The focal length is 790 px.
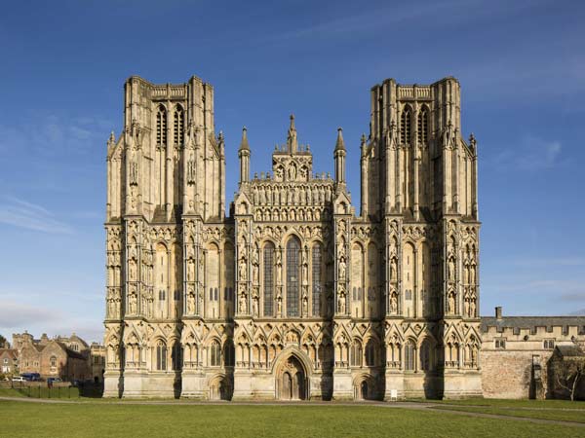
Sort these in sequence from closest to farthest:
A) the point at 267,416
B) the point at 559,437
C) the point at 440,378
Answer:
the point at 559,437 → the point at 267,416 → the point at 440,378

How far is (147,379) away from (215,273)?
11.8 meters

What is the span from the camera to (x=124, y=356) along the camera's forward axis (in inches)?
2896

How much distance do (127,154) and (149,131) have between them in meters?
4.23

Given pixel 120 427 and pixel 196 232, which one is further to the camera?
pixel 196 232

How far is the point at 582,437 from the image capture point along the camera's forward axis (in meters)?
35.0

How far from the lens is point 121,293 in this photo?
75.1 m

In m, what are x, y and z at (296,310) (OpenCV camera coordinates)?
(0.42, 8.71, 75.69)

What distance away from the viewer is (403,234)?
76312 millimetres

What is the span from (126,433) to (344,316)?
38.4 metres

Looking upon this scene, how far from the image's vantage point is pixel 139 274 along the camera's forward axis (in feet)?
243

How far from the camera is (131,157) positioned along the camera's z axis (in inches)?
3002

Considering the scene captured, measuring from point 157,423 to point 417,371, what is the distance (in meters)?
37.5

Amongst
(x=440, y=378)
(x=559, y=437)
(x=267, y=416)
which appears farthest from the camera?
(x=440, y=378)

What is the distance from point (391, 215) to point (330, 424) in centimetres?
3621

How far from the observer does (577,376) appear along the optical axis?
78250 millimetres

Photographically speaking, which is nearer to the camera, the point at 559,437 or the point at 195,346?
the point at 559,437

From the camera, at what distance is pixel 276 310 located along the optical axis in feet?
247

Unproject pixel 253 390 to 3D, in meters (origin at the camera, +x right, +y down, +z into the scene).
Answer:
(-3.66, 15.94, 73.38)

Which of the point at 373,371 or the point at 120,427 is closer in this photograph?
the point at 120,427

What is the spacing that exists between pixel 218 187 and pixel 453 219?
75.7 ft

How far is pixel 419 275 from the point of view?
7644 centimetres

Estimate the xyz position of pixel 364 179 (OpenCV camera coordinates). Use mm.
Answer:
(7100, -3912, 78500)
